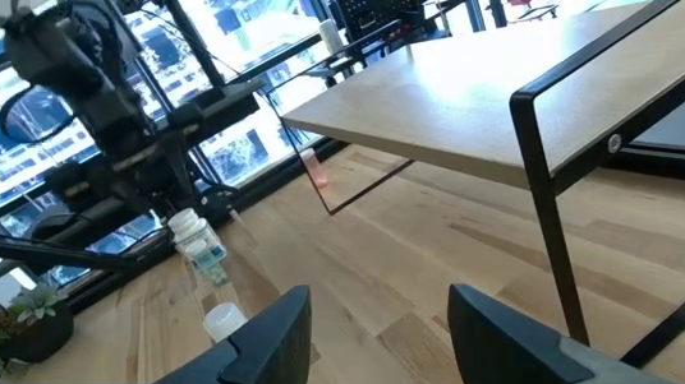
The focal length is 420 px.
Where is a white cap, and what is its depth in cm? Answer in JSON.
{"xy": [224, 320], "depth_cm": 34.9}
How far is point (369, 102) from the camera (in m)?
0.38
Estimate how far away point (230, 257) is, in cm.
60.2
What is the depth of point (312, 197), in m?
0.66
